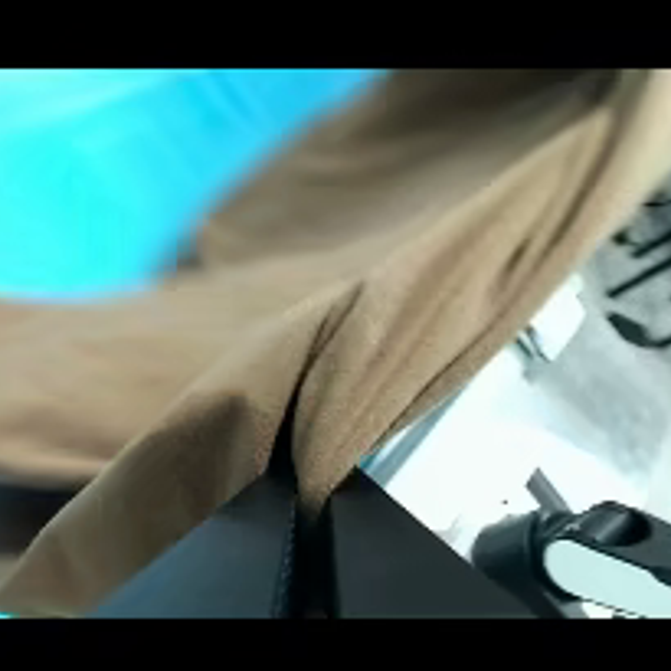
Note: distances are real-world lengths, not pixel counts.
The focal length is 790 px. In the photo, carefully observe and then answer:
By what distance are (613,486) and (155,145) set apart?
0.70m

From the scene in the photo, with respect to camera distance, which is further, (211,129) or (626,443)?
(626,443)

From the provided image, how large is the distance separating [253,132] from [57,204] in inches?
10.03

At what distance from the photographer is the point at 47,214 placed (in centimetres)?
64.3

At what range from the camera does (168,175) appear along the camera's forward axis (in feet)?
2.42

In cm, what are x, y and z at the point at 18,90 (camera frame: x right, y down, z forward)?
(-27.0, -20.9, 66.5)

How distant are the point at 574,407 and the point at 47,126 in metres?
0.72

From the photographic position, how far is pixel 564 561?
0.69 meters

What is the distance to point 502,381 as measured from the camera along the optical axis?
0.96 m

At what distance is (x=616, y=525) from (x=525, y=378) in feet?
1.06

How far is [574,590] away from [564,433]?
336 millimetres

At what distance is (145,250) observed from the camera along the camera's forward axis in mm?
692

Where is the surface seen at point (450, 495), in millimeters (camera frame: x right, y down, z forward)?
(121, 170, 832)

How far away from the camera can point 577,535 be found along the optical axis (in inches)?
26.84

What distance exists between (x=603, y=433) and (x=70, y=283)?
733 millimetres

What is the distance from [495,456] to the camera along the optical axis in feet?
2.96

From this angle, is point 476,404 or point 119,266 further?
point 476,404

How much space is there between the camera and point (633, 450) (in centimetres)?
108.6

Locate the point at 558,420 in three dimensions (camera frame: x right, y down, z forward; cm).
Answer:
(28.2, 10.8, 100.4)

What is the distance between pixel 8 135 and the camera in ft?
2.12

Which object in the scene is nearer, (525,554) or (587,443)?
(525,554)
